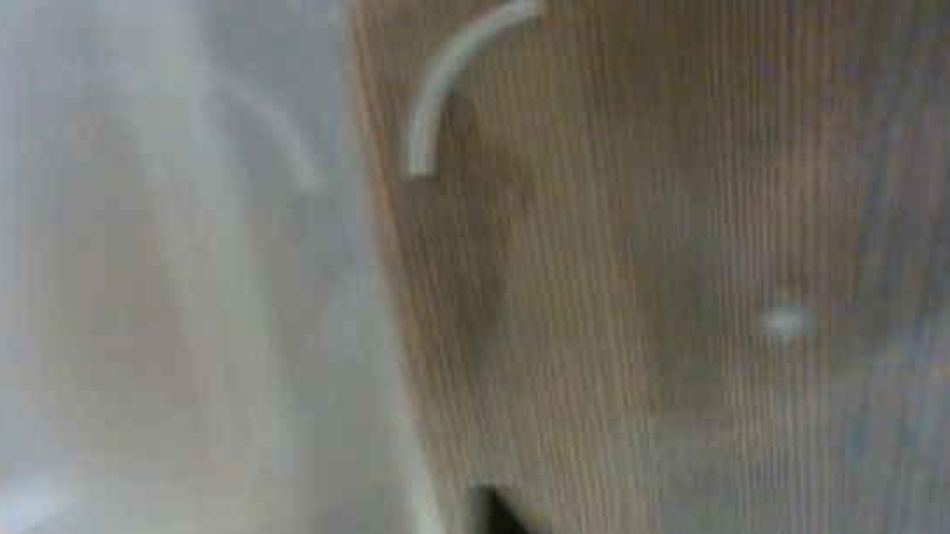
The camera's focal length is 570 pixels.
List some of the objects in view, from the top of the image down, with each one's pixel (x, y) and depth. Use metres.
- white curved plastic piece: [447, 65]; 0.110 m
- white curved plastic piece: [275, 119]; 0.111 m
- small white round object: [791, 321]; 0.130 m

